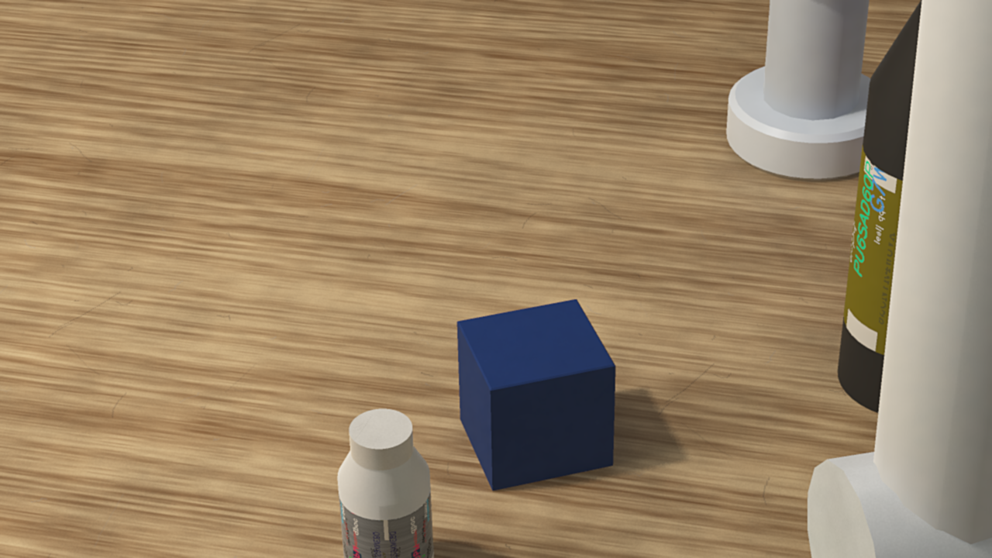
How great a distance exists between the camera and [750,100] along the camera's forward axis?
1258 millimetres

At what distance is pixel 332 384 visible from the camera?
3.501 ft

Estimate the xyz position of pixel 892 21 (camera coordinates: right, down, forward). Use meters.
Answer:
(0.301, -0.196, 1.425)

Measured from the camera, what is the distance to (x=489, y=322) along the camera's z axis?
997mm

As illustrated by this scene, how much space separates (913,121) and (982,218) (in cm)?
4.2

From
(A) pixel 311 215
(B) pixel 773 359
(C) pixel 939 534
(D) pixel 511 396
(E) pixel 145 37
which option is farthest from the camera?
(E) pixel 145 37

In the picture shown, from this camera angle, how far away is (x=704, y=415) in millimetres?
1039

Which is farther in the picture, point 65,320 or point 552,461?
point 65,320

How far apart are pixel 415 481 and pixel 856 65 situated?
0.492m

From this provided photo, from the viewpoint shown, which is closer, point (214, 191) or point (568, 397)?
point (568, 397)

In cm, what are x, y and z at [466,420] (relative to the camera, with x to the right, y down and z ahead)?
(-1.6, 7.7, 102.0)

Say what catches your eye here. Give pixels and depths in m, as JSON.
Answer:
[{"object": "bottle", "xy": [384, 490], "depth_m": 0.884}]

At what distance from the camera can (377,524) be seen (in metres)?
0.892

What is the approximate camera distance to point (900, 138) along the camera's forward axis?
943mm

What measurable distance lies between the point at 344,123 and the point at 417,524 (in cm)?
47.3

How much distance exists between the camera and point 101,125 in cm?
131.4

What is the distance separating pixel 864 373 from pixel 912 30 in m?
0.202

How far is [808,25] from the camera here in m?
1.198
